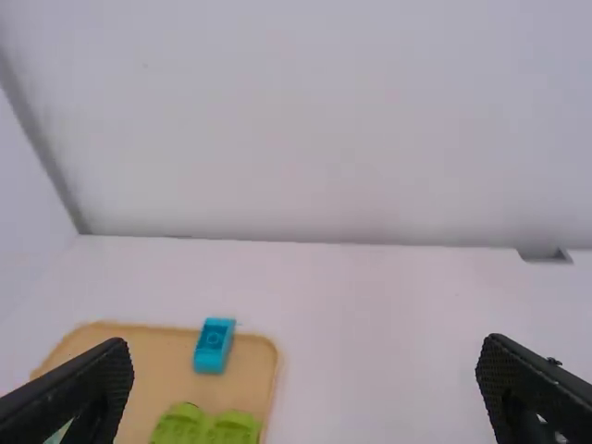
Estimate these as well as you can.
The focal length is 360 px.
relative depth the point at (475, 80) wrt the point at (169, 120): -3.3 inches.
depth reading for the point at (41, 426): 2.5 inches.
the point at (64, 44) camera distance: 18.5 inches.
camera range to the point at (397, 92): 17.7 inches.
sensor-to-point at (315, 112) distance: 18.8 inches.
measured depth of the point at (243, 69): 18.1 inches.
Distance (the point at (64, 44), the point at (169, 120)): 6.2 inches.
